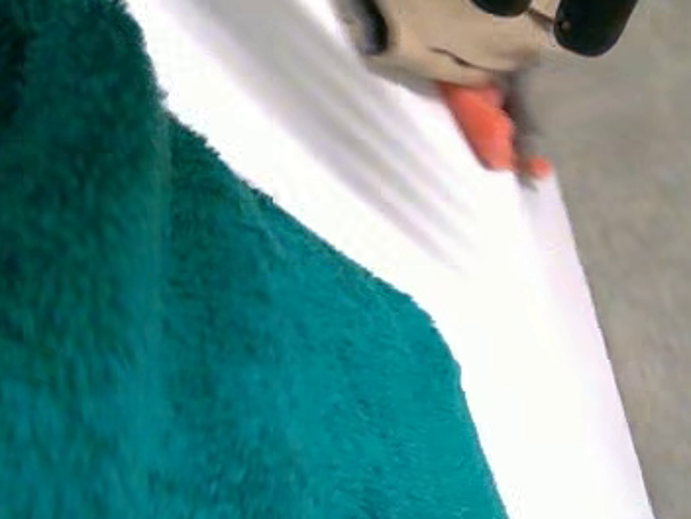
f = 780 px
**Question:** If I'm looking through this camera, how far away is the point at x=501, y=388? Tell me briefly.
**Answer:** In camera coordinates, the point at x=501, y=388 has a depth of 42.9 centimetres.

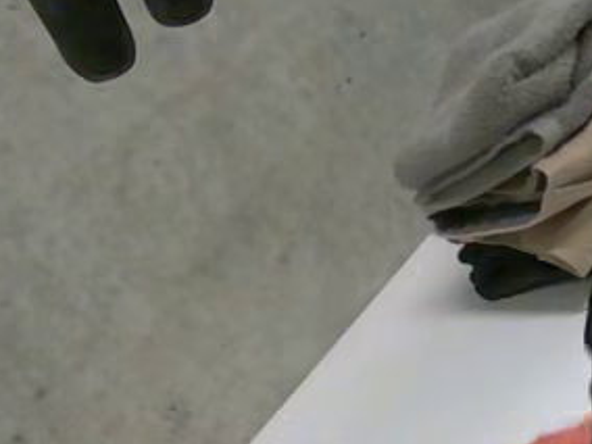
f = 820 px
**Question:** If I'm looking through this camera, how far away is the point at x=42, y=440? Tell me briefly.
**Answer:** In camera coordinates, the point at x=42, y=440 has a depth of 69.4 centimetres.

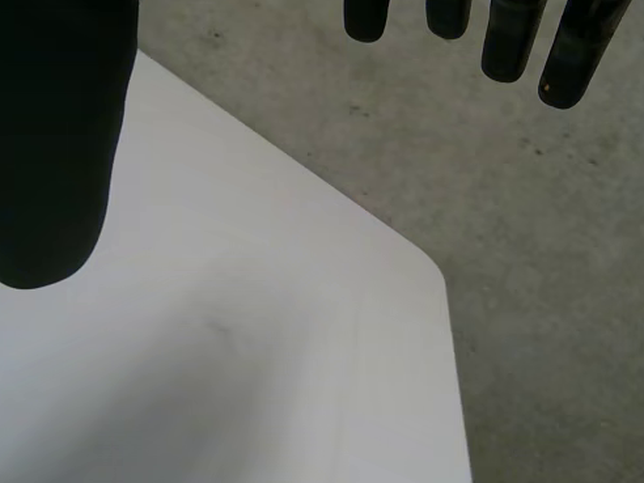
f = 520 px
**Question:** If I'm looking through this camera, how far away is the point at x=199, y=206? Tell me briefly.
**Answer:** In camera coordinates, the point at x=199, y=206 has a depth of 48.0 centimetres.

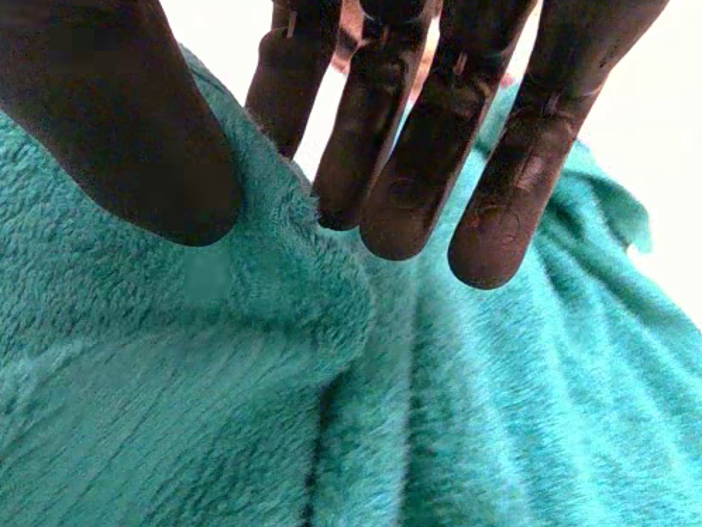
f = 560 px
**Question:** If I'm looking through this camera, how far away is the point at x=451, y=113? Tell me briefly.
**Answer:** In camera coordinates, the point at x=451, y=113 has a depth of 12.8 centimetres.

